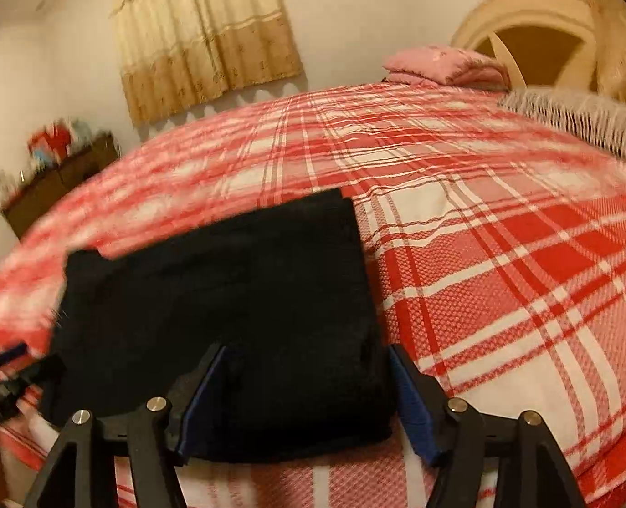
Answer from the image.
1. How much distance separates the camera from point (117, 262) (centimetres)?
18.5 centimetres.
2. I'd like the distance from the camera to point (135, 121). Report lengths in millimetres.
1885 millimetres.
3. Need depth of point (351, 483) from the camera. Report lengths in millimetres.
79 millimetres.
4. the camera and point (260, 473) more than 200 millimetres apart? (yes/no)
No.
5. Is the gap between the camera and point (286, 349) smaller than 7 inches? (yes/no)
Yes.
